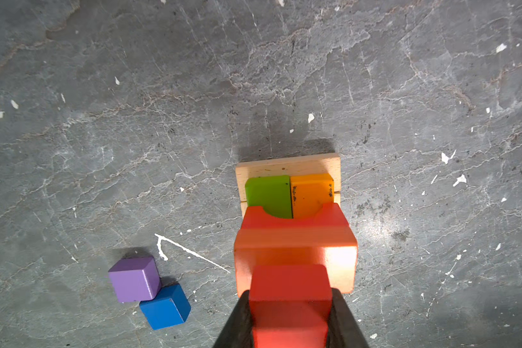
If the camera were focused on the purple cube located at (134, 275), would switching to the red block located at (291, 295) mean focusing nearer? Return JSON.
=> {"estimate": "yes"}
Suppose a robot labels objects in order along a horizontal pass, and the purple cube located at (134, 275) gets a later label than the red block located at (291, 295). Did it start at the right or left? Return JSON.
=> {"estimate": "right"}
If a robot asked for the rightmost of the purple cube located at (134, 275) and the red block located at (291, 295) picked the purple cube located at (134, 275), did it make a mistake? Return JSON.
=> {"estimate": "yes"}
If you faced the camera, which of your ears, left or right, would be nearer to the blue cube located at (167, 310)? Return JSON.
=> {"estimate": "right"}
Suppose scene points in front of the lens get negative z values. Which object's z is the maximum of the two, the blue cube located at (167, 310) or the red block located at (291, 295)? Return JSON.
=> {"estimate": "the red block"}
